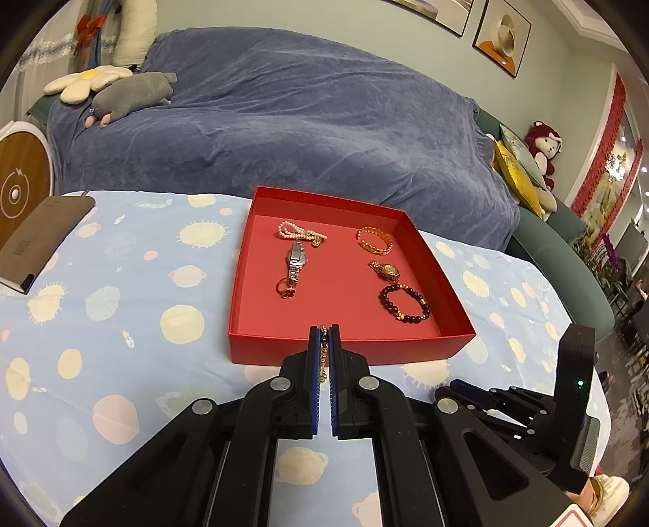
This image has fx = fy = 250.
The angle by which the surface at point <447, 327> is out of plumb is 3 degrees.
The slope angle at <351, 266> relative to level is 2 degrees.
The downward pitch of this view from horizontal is 40 degrees.
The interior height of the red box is 4.7 centimetres.
